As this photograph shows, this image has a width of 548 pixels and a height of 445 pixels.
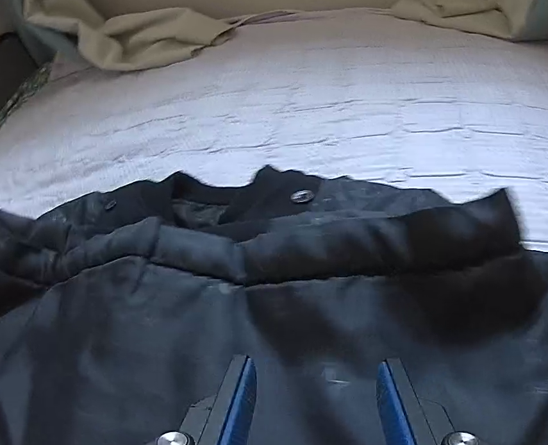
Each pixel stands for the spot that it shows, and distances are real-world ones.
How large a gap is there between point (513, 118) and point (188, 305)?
0.40 metres

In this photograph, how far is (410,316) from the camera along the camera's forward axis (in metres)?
0.18

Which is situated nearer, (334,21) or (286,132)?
(286,132)

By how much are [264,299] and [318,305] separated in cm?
3.0

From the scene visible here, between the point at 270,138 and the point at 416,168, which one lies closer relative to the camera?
the point at 416,168

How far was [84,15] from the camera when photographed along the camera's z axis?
2.762 feet

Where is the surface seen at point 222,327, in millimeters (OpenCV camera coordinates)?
(-28, 55, 204)

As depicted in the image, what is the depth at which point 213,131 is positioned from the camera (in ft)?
1.66

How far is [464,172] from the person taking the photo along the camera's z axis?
1.103ft

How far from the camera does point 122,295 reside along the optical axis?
0.24 meters

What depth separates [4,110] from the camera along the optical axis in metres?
0.92

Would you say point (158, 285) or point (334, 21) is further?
point (334, 21)

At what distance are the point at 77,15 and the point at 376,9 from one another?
735 mm

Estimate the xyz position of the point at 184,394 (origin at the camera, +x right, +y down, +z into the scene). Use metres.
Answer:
(-0.047, 0.086, 0.185)

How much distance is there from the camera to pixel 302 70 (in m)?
0.59

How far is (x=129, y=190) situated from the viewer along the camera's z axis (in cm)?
39.0

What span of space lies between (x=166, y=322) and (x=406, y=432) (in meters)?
0.17

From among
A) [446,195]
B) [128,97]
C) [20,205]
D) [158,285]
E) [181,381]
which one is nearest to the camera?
[181,381]

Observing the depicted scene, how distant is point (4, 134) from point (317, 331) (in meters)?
0.99

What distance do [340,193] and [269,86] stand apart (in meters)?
0.31

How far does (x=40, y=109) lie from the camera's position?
0.82m

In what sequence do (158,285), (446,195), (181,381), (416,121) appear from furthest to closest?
(416,121), (446,195), (158,285), (181,381)

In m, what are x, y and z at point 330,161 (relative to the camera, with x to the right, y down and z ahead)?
(0.057, -0.063, 0.400)
